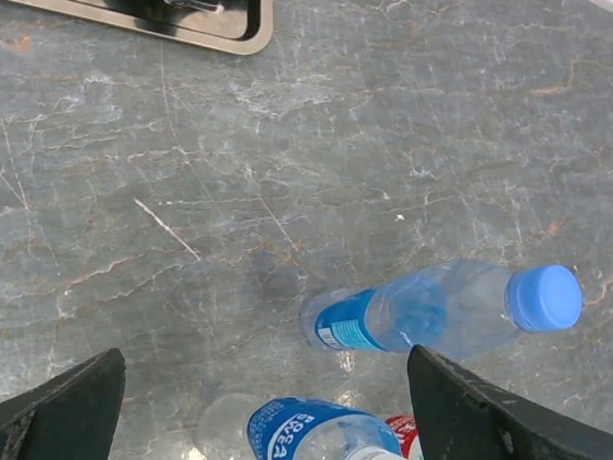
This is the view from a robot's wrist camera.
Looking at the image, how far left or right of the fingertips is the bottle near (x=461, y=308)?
Right 10.8 cm.

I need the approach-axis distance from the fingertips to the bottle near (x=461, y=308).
9.0 cm.

